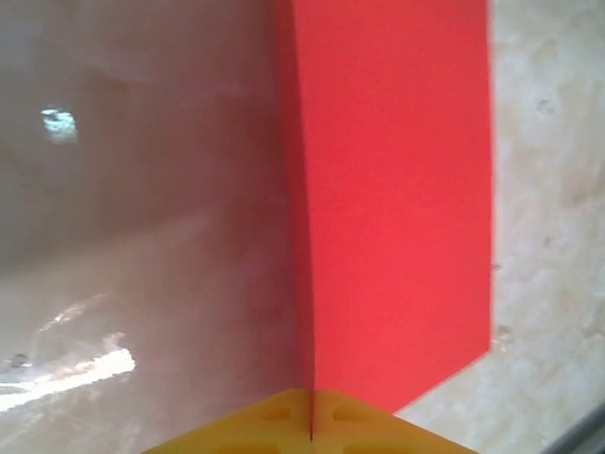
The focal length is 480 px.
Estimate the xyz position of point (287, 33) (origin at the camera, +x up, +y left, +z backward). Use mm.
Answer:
(58, 4, -144)

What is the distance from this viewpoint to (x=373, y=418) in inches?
3.02

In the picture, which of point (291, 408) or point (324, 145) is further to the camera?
point (324, 145)

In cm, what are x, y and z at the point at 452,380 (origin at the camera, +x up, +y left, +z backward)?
(-7.4, -7.2, -22.8)

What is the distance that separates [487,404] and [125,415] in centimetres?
19.0

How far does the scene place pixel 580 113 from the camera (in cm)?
24.1

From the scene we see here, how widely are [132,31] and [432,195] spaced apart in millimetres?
123

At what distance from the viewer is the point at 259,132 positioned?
0.147 meters

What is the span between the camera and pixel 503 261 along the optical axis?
231 mm

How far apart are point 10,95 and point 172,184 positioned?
0.043 meters

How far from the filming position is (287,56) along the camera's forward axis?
0.477ft

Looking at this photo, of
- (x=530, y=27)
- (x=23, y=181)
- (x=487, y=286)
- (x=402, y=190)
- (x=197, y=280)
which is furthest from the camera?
(x=487, y=286)

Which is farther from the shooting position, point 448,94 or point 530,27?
point 530,27

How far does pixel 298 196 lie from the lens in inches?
6.18

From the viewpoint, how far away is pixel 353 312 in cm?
17.6

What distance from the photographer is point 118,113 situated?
0.123m

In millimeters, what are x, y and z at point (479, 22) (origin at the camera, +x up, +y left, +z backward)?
(80, -69, -188)

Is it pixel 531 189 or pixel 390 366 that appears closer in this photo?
pixel 390 366

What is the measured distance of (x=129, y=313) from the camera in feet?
0.445

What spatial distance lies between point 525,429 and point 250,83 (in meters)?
0.261

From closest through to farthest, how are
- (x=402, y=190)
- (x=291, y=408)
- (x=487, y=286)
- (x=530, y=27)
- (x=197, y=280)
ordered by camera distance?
1. (x=291, y=408)
2. (x=197, y=280)
3. (x=402, y=190)
4. (x=530, y=27)
5. (x=487, y=286)

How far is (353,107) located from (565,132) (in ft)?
0.456

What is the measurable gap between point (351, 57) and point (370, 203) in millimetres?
50
